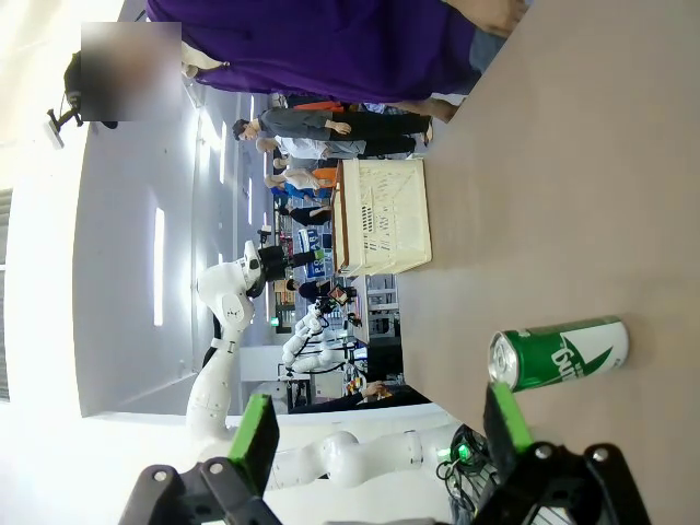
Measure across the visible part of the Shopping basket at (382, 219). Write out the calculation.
Physical size: about 25.2 cm
Edge pixels: (378, 159), (383, 273)
Apparent size = sqrt((383 - 378)^2 + (273 - 159)^2) = 114 px
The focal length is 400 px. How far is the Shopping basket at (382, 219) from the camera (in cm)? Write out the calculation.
Depth = focal length * physical size / apparent size = 400 * 25.2 / 114 = 88.4 cm
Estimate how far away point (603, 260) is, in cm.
34.6
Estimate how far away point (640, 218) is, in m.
0.28
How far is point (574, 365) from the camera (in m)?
0.28
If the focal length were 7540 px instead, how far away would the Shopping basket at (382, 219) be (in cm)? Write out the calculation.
Depth = focal length * physical size / apparent size = 7540 * 25.2 / 114 = 1666.7 cm
